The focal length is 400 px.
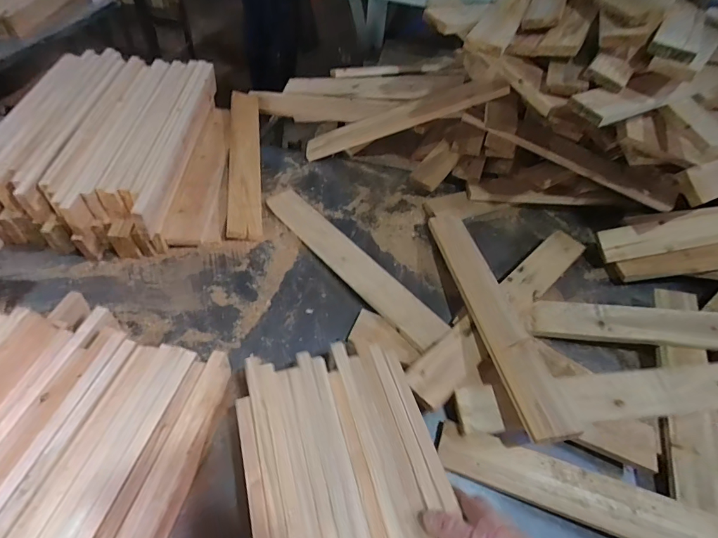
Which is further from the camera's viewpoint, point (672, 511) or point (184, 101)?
point (184, 101)

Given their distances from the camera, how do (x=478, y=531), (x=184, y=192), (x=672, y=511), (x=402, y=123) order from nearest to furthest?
1. (x=478, y=531)
2. (x=672, y=511)
3. (x=184, y=192)
4. (x=402, y=123)

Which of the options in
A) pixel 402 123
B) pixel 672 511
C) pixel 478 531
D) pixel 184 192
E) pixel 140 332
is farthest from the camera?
pixel 402 123

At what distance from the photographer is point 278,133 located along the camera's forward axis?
1.799 m

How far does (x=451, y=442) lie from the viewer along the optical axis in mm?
614

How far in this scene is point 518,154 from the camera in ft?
3.394

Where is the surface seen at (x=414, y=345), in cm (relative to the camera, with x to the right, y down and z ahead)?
(9.7, 13.4, 70.6)

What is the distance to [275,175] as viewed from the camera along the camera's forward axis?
101.0 cm

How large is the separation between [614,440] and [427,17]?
87.8 centimetres

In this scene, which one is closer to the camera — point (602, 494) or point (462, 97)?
point (602, 494)

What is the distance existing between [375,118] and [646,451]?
33.89 inches

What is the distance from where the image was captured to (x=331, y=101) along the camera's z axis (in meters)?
1.141

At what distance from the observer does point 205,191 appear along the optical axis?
0.894 m

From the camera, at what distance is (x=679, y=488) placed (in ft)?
1.930

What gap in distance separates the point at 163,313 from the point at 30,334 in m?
0.198

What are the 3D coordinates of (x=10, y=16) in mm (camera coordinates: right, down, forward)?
(-1243, -901, 1429)

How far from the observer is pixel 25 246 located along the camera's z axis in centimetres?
80.0

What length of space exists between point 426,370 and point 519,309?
23.7 centimetres

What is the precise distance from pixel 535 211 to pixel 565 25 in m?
0.411

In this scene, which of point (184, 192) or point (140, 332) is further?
point (184, 192)

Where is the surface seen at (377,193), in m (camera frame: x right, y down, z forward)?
(0.046, -0.190, 1.006)

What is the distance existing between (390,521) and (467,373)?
0.875 ft

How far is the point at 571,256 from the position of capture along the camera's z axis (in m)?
0.893
